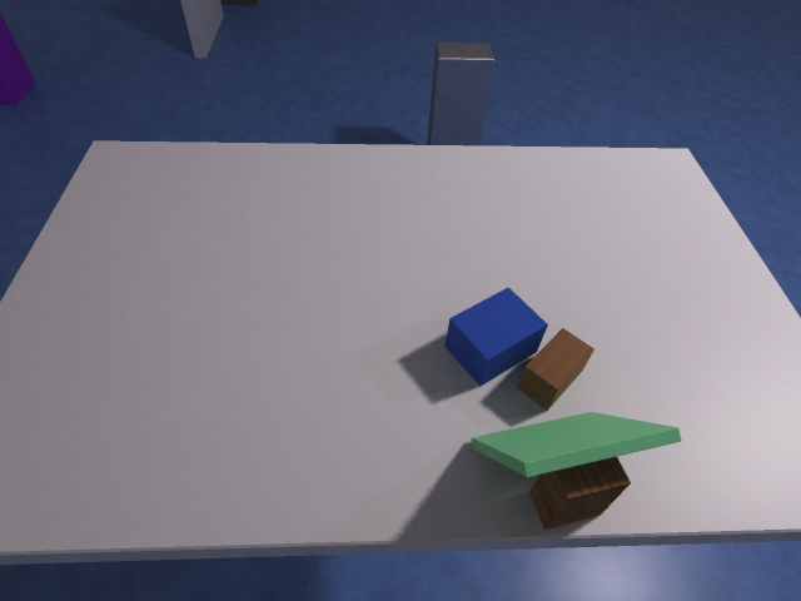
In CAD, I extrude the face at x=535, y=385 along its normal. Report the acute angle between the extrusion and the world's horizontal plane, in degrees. roughly 0 deg
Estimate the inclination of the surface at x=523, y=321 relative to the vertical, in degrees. roughly 90 deg
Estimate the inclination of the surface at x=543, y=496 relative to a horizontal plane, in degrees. roughly 90 deg
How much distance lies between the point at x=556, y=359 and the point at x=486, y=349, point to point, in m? roughly 0.07 m
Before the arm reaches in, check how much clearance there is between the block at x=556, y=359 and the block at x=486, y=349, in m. roughly 0.01 m
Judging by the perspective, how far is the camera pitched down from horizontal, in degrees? roughly 50 deg
